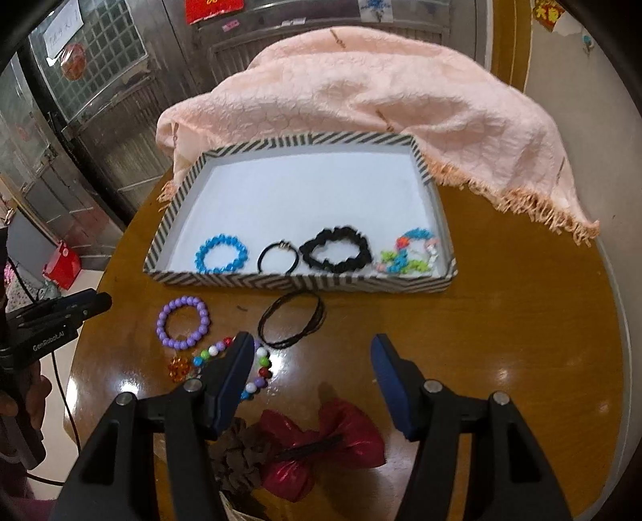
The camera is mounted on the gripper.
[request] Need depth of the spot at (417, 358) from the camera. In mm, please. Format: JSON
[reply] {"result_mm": 190}
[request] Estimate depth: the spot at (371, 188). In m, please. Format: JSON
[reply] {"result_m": 0.291}
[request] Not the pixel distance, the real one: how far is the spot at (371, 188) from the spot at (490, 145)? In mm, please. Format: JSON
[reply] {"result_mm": 192}
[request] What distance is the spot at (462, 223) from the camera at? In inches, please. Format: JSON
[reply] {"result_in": 10.0}
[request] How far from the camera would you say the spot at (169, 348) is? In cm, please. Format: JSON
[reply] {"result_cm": 22.9}
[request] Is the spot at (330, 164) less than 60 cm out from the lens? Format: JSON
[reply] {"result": true}
